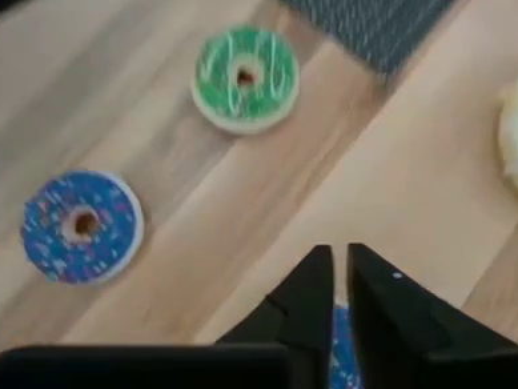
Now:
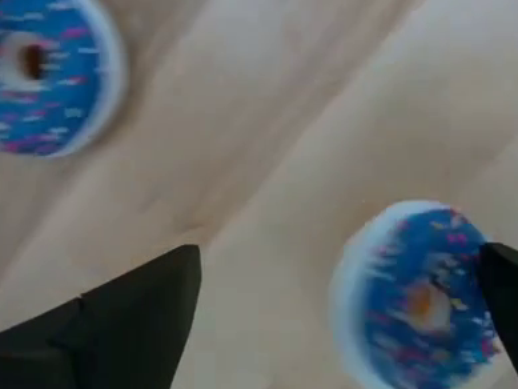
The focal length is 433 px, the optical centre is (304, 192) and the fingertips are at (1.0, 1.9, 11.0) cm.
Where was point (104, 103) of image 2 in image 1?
[131, 248]
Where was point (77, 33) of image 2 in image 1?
[122, 206]
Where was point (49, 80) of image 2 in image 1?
[100, 234]
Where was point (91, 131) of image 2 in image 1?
[118, 267]
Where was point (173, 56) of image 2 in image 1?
[170, 222]
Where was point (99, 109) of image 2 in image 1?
[127, 253]
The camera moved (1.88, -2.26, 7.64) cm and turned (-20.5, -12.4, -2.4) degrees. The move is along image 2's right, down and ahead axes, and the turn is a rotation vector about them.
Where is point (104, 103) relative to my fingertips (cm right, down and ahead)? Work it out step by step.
In image 1: (131, 248)
Lens distortion: small
Corrected for the turn = (131, 248) rotated by (20.5, 12.4, 2.4) degrees = (232, 87)
Parallax in x = 232 - 104 = 128 px
Pixels from centre = 232 - 304 = -72 px
Depth = (focal length · move right - pixels from centre · move ahead) / parallax = (433 · 1.88 - (-72) · 7.64) / 128 = (814.04 - (-550.08)) / 128 = 1364.12 / 128 = 10.7 cm
Right of the camera = (x - centre x) · depth / focal length = (104 - 304) · 10.7 / 433 = -4.9 cm
Down from the camera = (y - centre y) · depth / focal length = (103 - 192) · 10.7 / 433 = -2.2 cm
Offset = (right, down, depth) - fingertips = (-4.9, -2.2, 10.7) - (1.0, 1.9, 11.0) = (-5.9, -4.1, -0.3) cm
Is that point where the fingertips would close? no
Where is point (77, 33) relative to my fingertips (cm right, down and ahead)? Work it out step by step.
In image 1: (122, 206)
Lens distortion: small
Corrected for the turn = (122, 206) rotated by (20.5, 12.4, 2.4) degrees = (221, 44)
Parallax in x = 221 - 77 = 144 px
Pixels from centre = 221 - 304 = -83 px
Depth = (focal length · move right - pixels from centre · move ahead) / parallax = (433 · 1.88 - (-83) · 7.64) / 144 = (814.04 - (-634.12)) / 144 = 1448.16 / 144 = 10.1 cm
Right of the camera = (x - centre x) · depth / focal length = (77 - 304) · 10.1 / 433 = -5.3 cm
Down from the camera = (y - centre y) · depth / focal length = (33 - 192) · 10.1 / 433 = -3.7 cm
Offset = (right, down, depth) - fingertips = (-5.3, -3.7, 10.1) - (1.0, 1.9, 11.0) = (-6.3, -5.6, -0.9) cm
Is that point where the fingertips would close? no
